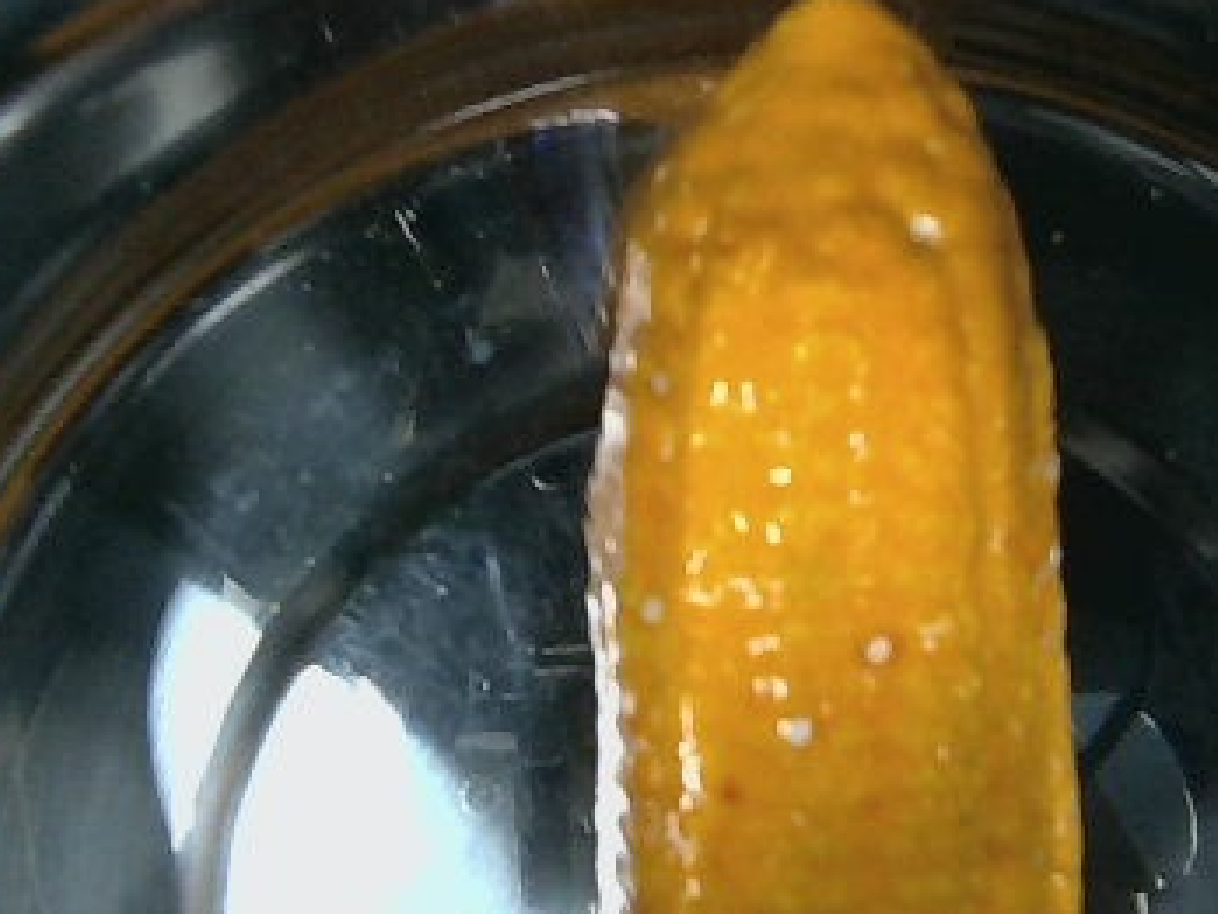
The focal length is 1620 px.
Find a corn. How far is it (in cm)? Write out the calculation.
Pixel: (838, 765)
Opposite edges: (596, 632), (1062, 632)
Size in the image = 1062 - 596 = 466 px
Actual size ≈ 4.1 cm
Depth = focal length * actual size / size in the image = 1620 * 4.1 / 466 = 14.3 cm
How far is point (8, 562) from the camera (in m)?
0.167
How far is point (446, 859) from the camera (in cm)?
18.5
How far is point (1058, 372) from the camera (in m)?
0.182
